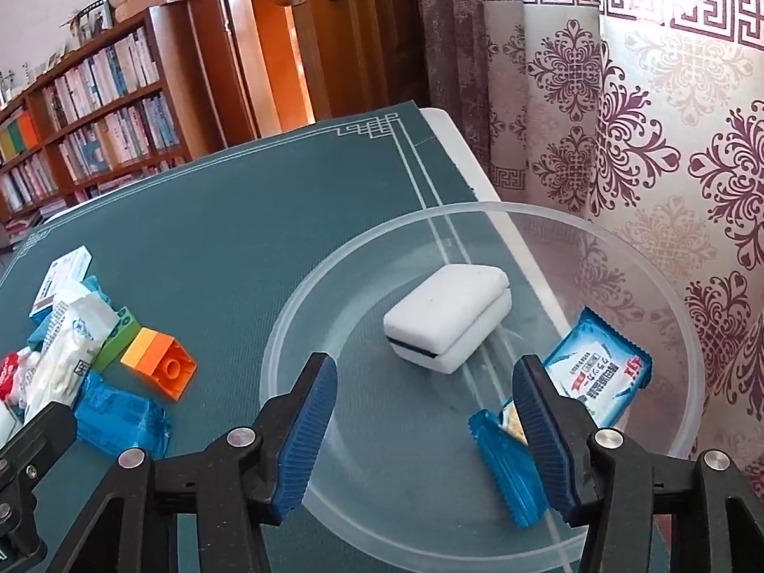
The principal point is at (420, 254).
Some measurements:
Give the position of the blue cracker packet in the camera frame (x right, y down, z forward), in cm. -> [8.2, 5.7, 16.6]
